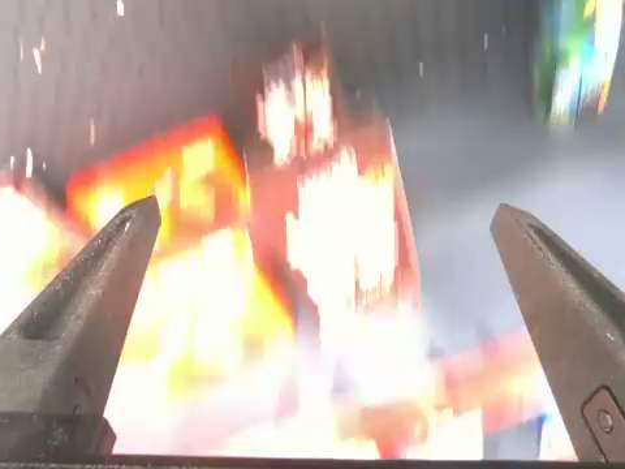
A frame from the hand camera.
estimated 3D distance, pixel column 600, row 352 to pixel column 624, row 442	1.5cm.
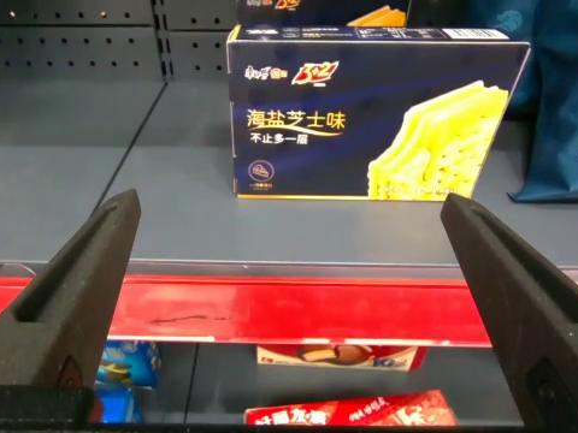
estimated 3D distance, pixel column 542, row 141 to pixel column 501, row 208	6.4cm.
